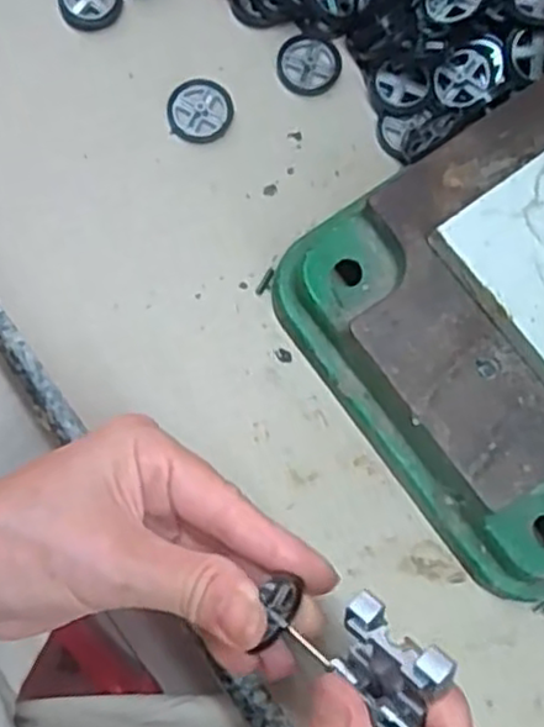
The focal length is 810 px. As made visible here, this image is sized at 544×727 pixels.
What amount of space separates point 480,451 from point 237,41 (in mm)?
206

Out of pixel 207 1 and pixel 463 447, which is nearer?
pixel 463 447

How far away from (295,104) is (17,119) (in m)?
0.120

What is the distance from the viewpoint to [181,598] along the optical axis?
0.240 meters

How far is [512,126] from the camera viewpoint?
0.317m

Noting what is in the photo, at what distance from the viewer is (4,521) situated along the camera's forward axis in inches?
9.40

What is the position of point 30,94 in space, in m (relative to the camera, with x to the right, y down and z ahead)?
(-0.105, -0.115, 0.344)

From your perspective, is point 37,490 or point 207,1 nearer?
point 37,490

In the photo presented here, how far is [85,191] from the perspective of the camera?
338mm

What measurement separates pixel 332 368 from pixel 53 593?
0.454ft

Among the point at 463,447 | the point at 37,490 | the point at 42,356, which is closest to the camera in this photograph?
the point at 37,490

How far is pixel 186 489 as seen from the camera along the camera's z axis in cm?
25.8

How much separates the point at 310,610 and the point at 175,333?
123 mm

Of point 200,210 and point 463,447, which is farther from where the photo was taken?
point 200,210

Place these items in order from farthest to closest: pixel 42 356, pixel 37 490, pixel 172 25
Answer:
1. pixel 172 25
2. pixel 42 356
3. pixel 37 490

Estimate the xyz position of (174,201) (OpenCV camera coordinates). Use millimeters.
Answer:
(-42, -68, 341)

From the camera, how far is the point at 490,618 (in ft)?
1.035

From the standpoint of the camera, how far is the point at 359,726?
224 millimetres

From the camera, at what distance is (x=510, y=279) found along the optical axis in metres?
0.291

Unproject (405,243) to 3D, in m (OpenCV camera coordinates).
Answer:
(0.048, -0.044, 0.305)

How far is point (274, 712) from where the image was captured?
0.988ft

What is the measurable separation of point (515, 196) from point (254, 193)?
0.345ft

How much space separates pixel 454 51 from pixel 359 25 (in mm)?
42
